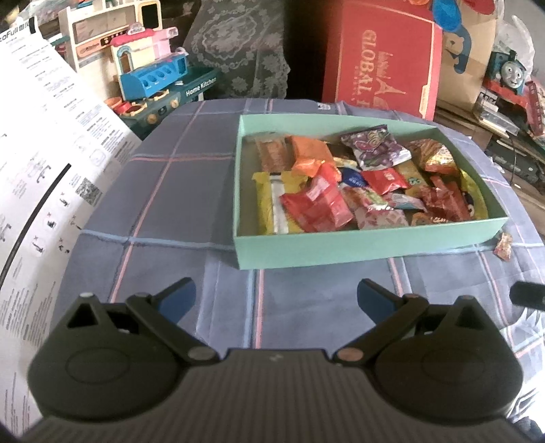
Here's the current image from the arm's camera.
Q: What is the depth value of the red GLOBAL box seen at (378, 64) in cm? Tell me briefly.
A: Somewhere near 56.6 cm.
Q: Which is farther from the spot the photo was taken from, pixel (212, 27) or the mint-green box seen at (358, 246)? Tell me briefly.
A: Farther: pixel (212, 27)
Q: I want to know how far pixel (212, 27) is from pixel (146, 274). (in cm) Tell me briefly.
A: I get 111.4 cm.
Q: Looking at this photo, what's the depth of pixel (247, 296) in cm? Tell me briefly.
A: 24.6 cm, roughly.
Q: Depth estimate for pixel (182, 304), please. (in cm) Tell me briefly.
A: 11.3 cm from the camera.
